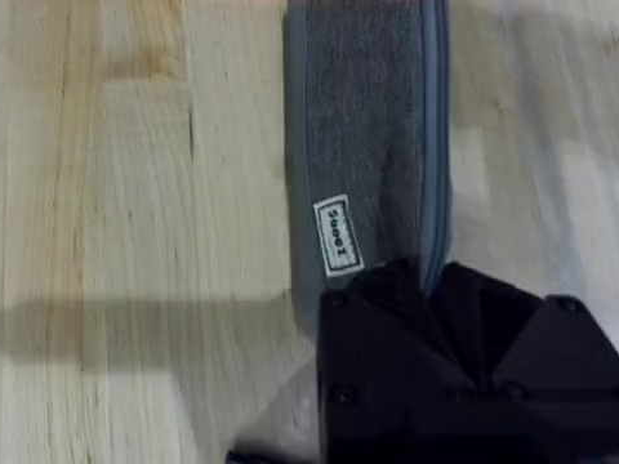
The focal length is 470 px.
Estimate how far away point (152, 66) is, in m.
0.268
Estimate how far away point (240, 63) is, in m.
0.283
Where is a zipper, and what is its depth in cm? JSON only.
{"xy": [437, 129], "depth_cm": 20.3}
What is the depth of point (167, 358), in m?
0.234
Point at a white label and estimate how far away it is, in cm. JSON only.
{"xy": [335, 235], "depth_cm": 22.8}
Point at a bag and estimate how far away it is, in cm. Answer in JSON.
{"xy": [365, 142], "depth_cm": 22.3}
